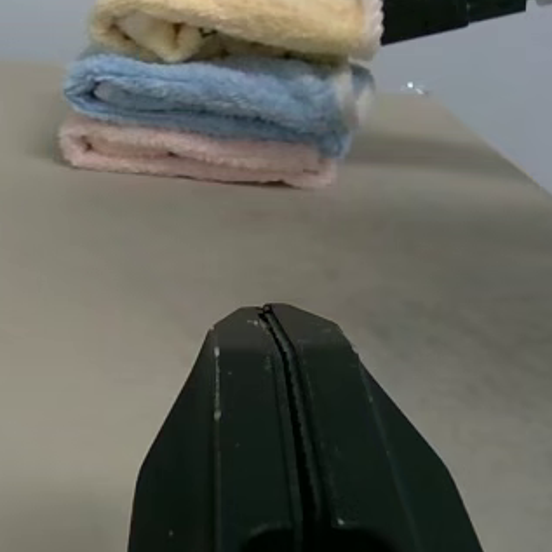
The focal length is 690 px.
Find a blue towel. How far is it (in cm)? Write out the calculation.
Pixel: (282, 100)
Endpoints: (67, 77), (359, 113)
Apparent size = √((359 − 67)² + (113 − 77)²) = 294 px
Real size ≈ 14.6 cm
Distance = focal length × real size / apparent size = 690 × 14.6 / 294 = 34.3 cm
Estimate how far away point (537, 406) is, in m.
0.207
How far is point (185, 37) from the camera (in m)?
0.329
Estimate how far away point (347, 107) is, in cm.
33.4
